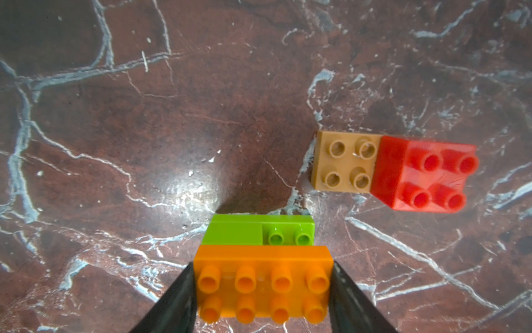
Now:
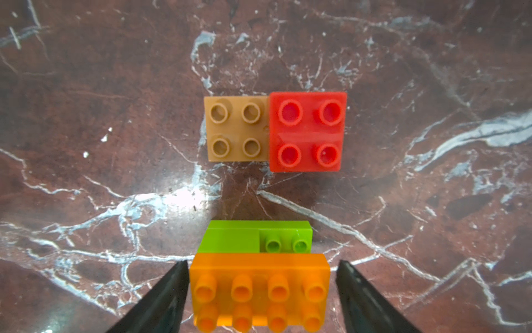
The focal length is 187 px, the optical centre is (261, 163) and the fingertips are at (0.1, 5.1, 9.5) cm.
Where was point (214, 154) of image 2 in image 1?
[326, 185]
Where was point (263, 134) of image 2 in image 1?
[374, 170]
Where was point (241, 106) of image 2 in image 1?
[359, 144]
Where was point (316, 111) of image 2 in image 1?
[451, 163]
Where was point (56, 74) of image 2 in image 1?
[178, 97]
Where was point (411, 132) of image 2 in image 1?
[497, 173]
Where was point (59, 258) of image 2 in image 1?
[146, 267]
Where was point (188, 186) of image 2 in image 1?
[282, 209]
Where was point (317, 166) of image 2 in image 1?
[441, 210]
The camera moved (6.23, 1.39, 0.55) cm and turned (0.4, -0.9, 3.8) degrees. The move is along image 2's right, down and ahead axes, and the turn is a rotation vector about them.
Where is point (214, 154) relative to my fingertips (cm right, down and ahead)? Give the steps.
In image 1: (326, 185)
Lens distortion: small
Without the rotation = (326, 185) rotated by (-0.4, 0.9, -3.8) degrees = (331, 182)
Shift in x = 331 - 214 = 117 px
Pixels from centre = 331 - 261 = 70 px
Depth = (focal length · move right - pixels from centre · move ahead) / shift = (187 · 6.23 - 70 · 0.55) / 117 = (1165.01 - 38.5) / 117 = 1126.51 / 117 = 9.6 cm
Right of the camera = (x - centre x) · depth / focal length = (214 - 261) · 9.6 / 187 = -2.4 cm
Down from the camera = (y - centre y) · depth / focal length = (154 - 163) · 9.6 / 187 = -0.5 cm
Offset = (right, down, depth) - fingertips = (-2.4, -0.5, 9.6) - (0.1, 5.1, 9.5) = (-2.5, -5.6, 0.1) cm
Would closing now pinch that exact spot? no
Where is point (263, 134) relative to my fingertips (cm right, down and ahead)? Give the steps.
In image 1: (374, 170)
Lens distortion: small
Without the rotation = (374, 170) rotated by (-0.4, 0.9, -3.8) degrees = (378, 164)
Shift in x = 378 - 263 = 115 px
Pixels from centre = 378 - 261 = 117 px
Depth = (focal length · move right - pixels from centre · move ahead) / shift = (187 · 6.23 - 117 · 0.55) / 115 = (1165.01 - 64.35) / 115 = 1100.66 / 115 = 9.6 cm
Right of the camera = (x - centre x) · depth / focal length = (263 - 261) · 9.6 / 187 = 0.1 cm
Down from the camera = (y - centre y) · depth / focal length = (134 - 163) · 9.6 / 187 = -1.5 cm
Offset = (right, down, depth) - fingertips = (0.1, -1.5, 9.6) - (0.1, 5.1, 9.5) = (0.0, -6.6, 0.1) cm
Would closing now pinch that exact spot? no
